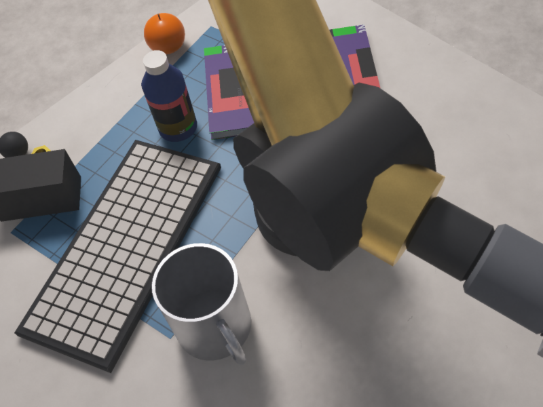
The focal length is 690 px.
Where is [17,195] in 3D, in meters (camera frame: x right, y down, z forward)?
(-0.319, -0.011, 0.871)

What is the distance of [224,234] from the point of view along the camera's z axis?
86.9cm

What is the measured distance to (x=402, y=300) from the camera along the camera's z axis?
0.80 metres

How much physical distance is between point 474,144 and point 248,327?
385 mm

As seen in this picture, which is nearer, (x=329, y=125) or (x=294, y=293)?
(x=329, y=125)

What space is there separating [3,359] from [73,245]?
157 mm

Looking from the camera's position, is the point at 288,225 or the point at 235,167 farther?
the point at 235,167

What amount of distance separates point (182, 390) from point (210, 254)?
0.16m

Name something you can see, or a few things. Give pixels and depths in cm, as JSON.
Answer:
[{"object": "block", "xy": [38, 185], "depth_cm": 86.2}, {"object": "mug", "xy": [200, 294], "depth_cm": 82.2}, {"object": "ball", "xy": [13, 144], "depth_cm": 94.2}, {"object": "bottle", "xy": [167, 98], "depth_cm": 88.4}]

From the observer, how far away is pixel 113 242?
85.9 centimetres

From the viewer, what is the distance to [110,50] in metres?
2.11

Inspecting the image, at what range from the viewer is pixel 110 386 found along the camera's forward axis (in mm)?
777

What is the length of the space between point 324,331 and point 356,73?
38.1cm

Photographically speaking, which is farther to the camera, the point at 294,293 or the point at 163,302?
the point at 294,293

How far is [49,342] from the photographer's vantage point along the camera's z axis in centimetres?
79.7

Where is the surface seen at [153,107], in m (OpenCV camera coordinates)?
(-0.154, -0.125, 0.904)

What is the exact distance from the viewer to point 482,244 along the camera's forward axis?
0.48m

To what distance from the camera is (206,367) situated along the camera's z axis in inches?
30.61
